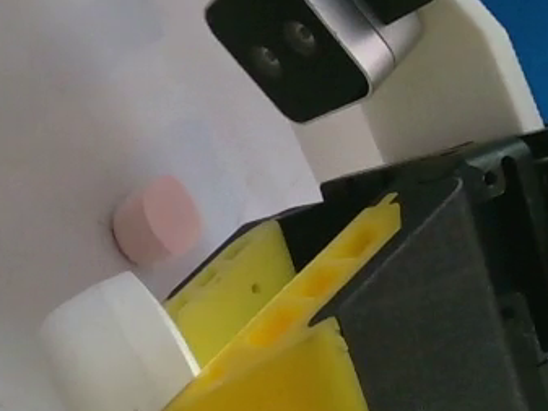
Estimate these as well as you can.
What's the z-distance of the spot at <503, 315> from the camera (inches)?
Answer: 4.9
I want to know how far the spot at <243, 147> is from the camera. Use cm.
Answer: 55.0
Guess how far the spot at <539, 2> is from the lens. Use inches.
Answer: 27.9
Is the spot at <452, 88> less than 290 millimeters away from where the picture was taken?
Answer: Yes.
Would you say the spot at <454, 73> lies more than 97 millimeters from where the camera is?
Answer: Yes.
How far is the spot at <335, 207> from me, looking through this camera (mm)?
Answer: 179
